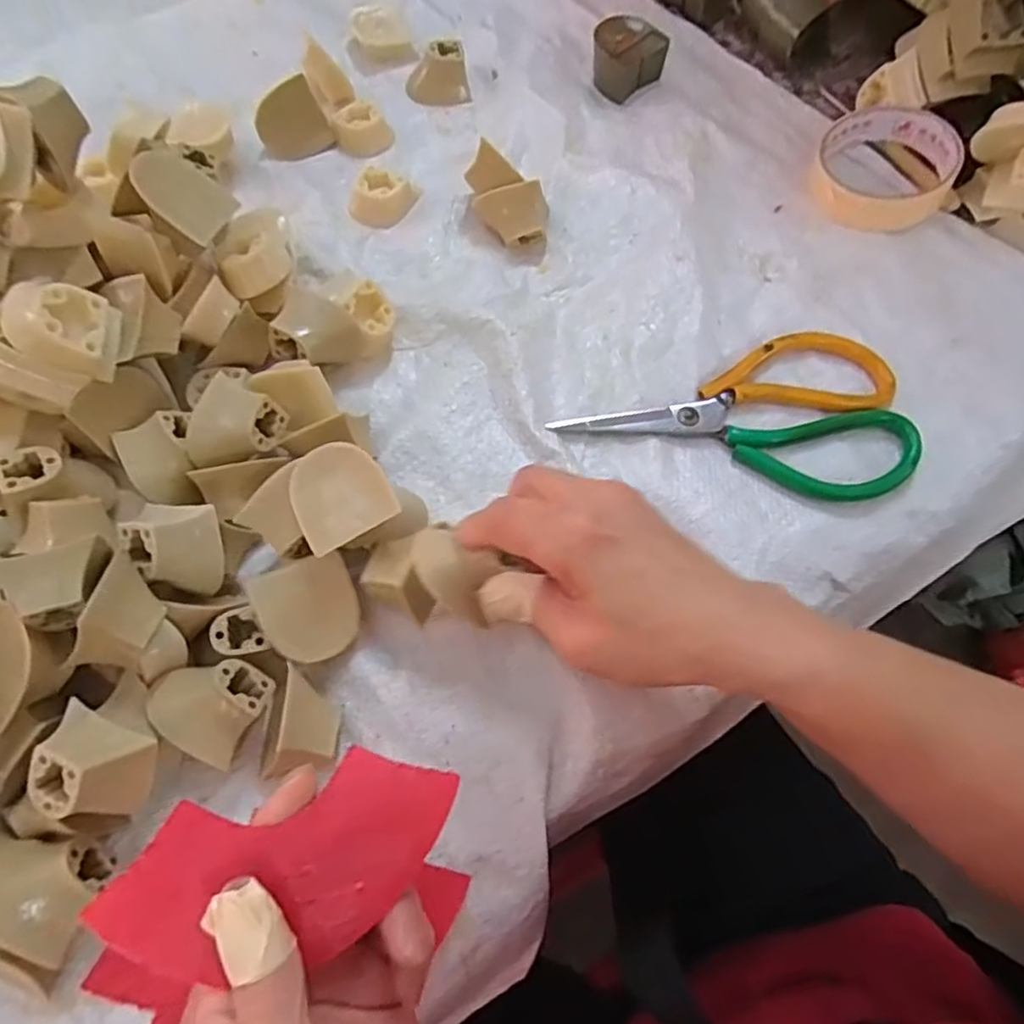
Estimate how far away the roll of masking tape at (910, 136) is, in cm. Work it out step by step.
Opposite edges: (811, 167), (961, 167)
Real span ~ 9.6 cm
Apparent span = 961 - 811 = 150 px
Focal length ~ 670 px
Depth = focal length * real span / apparent span = 670 * 9.6 / 150 = 42.9 cm
